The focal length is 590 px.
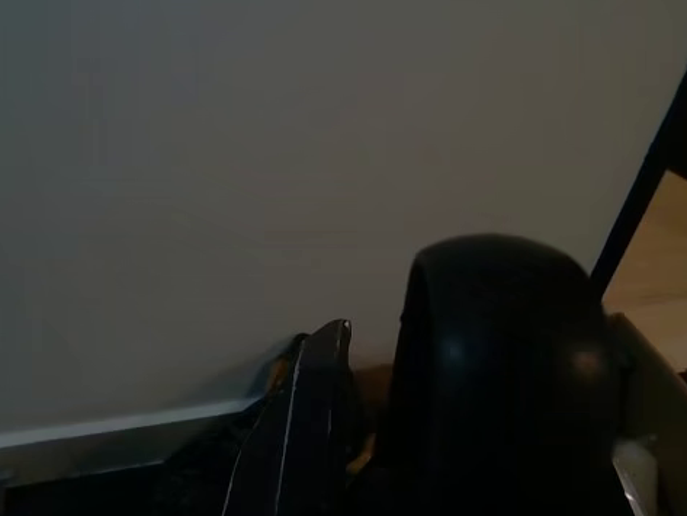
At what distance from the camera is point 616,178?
0.554 metres

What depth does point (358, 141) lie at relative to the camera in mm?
462

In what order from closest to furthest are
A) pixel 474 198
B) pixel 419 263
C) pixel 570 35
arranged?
1. pixel 419 263
2. pixel 570 35
3. pixel 474 198

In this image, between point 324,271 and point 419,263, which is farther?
point 324,271

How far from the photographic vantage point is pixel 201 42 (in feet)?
1.267

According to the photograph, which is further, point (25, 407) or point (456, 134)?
point (25, 407)

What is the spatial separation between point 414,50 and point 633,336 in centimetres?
45.0

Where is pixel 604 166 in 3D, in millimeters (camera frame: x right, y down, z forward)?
(244, -86, 541)

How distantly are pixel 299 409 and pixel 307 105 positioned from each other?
37.7cm

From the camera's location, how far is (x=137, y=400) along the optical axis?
619 millimetres

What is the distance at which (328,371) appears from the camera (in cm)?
8.7

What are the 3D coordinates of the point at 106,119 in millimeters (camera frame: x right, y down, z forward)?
(-168, -97, 409)

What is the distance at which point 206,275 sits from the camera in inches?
20.57

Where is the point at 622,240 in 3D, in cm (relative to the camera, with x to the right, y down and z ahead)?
(29.6, -1.9, 61.7)

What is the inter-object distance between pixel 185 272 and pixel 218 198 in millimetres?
84

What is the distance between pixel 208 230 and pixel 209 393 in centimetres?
22.4

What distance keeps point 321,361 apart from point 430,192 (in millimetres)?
435

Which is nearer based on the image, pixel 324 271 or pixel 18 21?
pixel 18 21

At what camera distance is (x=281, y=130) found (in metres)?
0.441

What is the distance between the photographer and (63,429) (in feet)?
2.039

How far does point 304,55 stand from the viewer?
0.406 m

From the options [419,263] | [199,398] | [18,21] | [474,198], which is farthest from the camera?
[199,398]

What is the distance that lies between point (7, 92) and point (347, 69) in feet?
0.750
